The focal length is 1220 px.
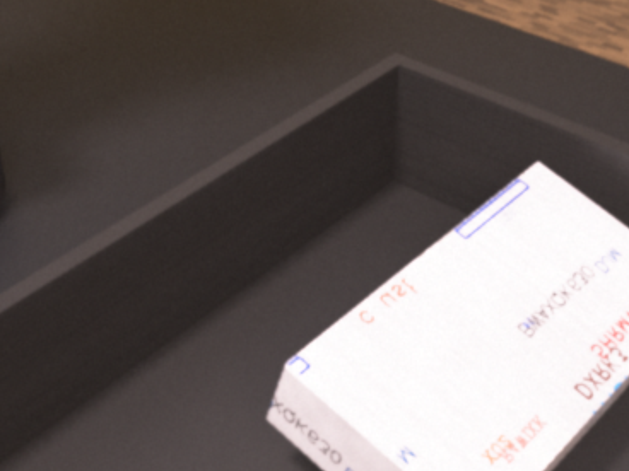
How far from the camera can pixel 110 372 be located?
536mm

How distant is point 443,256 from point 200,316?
127 mm

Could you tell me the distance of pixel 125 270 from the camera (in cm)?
51.6

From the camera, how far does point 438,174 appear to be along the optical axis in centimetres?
64.0

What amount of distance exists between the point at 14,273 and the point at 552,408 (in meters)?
0.280

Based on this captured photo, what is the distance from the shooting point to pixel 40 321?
1.599ft

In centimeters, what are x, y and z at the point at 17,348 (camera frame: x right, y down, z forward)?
(-11.6, 4.5, 48.4)

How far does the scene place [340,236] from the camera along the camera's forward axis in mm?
625

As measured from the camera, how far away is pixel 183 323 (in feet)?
1.851

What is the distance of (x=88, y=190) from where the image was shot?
664mm

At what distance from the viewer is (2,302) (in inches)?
18.60

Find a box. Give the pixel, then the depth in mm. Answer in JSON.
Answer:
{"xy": [482, 364], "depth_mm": 477}

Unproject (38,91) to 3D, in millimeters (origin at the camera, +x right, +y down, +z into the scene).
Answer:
(-168, -88, 748)
